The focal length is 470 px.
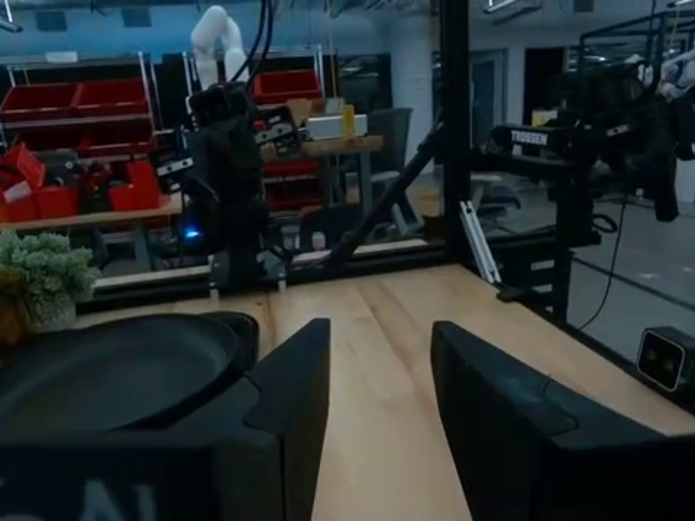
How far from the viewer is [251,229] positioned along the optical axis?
74.7 cm

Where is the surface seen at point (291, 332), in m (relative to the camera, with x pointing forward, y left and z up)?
(0.619, 0.074, -0.095)

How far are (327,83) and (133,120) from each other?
77.66 inches

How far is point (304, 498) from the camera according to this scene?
76mm

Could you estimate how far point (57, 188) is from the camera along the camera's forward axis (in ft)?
6.72

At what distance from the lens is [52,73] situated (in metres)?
4.17

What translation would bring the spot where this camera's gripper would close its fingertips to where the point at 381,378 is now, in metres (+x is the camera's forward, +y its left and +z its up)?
(0.380, -0.026, -0.103)

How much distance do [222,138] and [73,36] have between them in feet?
15.81

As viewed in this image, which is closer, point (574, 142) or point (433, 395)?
point (433, 395)

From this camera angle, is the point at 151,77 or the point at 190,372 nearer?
the point at 190,372

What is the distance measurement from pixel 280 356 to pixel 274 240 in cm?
73.0

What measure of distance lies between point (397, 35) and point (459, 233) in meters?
4.83

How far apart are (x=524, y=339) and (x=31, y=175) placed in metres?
2.27

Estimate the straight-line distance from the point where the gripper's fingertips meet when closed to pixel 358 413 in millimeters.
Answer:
346

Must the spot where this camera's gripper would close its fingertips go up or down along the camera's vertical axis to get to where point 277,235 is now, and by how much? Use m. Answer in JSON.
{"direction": "up", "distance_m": 0.064}

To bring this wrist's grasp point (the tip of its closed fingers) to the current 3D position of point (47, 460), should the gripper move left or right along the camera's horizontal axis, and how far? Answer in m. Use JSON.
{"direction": "left", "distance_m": 0.032}

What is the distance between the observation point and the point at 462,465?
8.7 centimetres

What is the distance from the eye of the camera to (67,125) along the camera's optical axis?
373.8 centimetres

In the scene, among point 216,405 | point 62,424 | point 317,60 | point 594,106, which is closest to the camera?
point 216,405

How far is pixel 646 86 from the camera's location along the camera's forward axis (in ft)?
2.29

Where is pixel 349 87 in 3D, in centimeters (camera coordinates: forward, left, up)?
(503.8, -2.2, 185.4)

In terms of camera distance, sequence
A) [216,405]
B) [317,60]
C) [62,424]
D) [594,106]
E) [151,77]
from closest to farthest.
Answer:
[216,405] < [62,424] < [594,106] < [151,77] < [317,60]

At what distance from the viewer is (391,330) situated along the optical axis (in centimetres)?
60.2

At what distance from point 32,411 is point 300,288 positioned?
0.41 m

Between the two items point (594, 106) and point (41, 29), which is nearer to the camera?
point (594, 106)

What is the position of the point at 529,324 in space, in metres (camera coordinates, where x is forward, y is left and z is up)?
(0.589, -0.229, -0.081)

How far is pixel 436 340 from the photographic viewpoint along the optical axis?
0.10m
